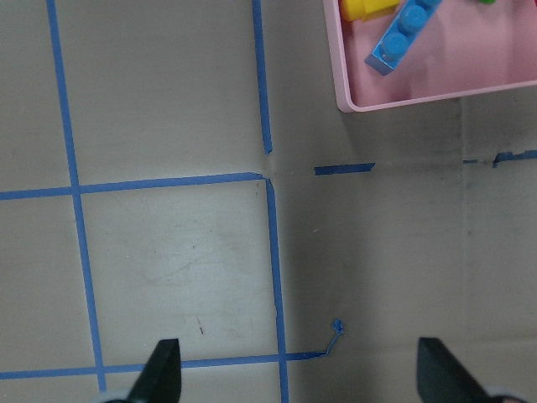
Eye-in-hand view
Q: how far is the blue block away from the gripper tips
Answer in cm. Format: JSON
A: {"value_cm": 36.8}
